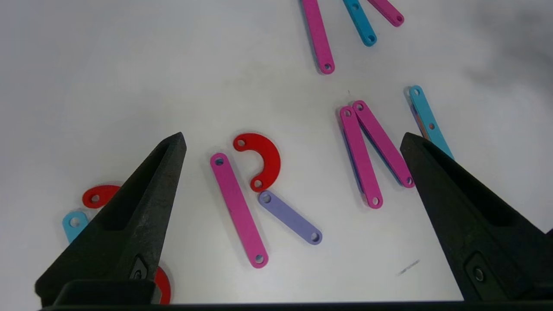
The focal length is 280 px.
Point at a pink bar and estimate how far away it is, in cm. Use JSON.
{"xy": [244, 225], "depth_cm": 29.9}
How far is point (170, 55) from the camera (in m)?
0.33
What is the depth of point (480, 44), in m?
0.43
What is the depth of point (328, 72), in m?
0.35
